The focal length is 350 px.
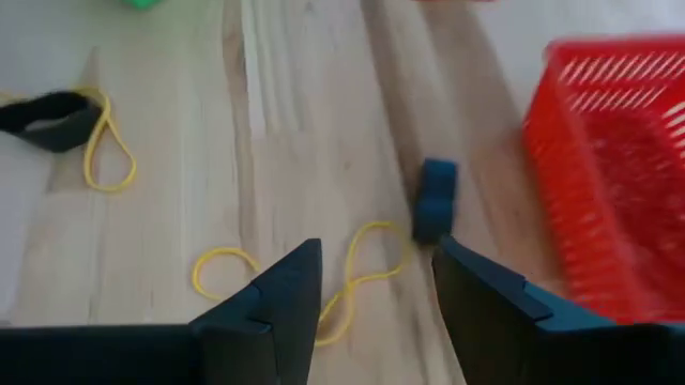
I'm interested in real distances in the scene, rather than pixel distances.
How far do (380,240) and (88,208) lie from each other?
6.80 inches

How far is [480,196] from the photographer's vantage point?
0.21 metres

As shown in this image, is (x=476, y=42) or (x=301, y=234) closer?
(x=301, y=234)

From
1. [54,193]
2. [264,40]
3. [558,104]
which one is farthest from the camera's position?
[264,40]

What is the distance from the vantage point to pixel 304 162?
0.704 ft

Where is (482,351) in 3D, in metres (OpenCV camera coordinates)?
(0.028, 0.034, 0.074)

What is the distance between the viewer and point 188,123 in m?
0.22

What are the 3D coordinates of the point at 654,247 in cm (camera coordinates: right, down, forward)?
(16.9, 3.0, 19.1)

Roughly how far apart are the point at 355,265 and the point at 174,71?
18.1 centimetres

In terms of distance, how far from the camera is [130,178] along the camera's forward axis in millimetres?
209

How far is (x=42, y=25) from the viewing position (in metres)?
0.25

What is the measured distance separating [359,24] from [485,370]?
0.24 meters

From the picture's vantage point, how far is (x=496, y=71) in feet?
0.79

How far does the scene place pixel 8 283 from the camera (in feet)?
0.61

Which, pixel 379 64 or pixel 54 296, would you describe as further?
pixel 379 64

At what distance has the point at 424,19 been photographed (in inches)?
10.05

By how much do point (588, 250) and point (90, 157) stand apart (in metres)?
0.28
